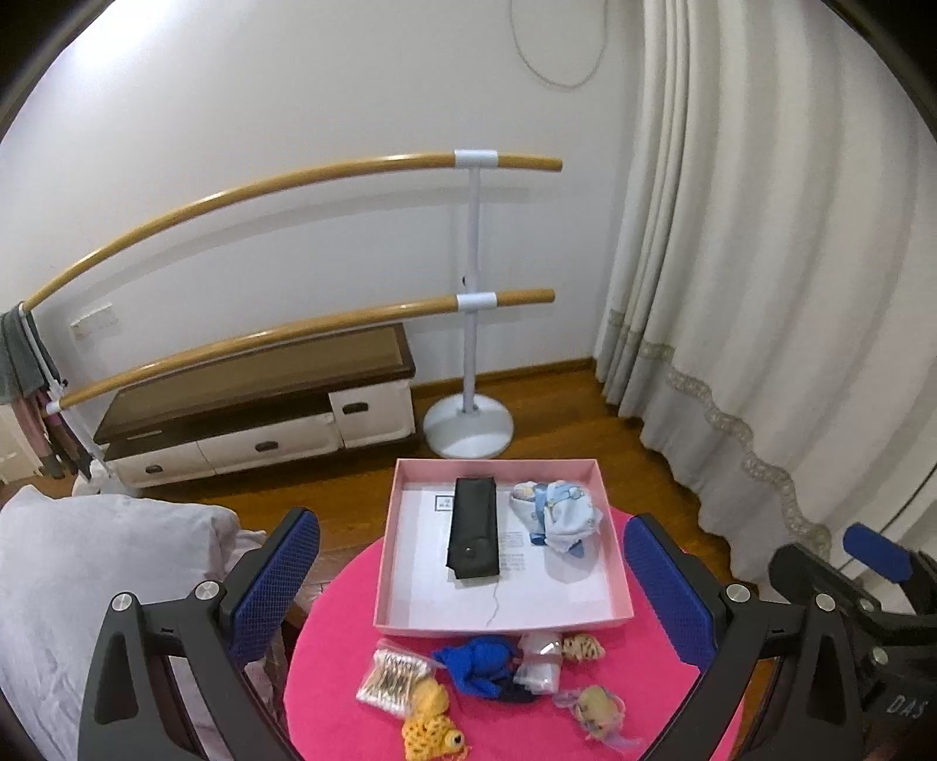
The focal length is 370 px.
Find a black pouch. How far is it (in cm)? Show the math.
Position in the image: (473, 530)
Opposite edges: (450, 529), (498, 528)
Apparent size = sqrt((498 - 450)**2 + (529 - 528)**2) = 48 px
Real size ~ 6.1 cm
Depth = focal length * real size / apparent size = 370 * 6.1 / 48 = 47.0 cm
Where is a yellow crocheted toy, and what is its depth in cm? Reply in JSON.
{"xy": [431, 723], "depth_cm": 27.0}
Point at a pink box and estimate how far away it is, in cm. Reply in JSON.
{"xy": [586, 621], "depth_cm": 37.9}
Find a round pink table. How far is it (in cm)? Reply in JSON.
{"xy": [633, 691], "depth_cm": 30.6}
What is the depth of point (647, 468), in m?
1.419
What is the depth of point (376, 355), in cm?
126.5
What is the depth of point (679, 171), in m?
0.902
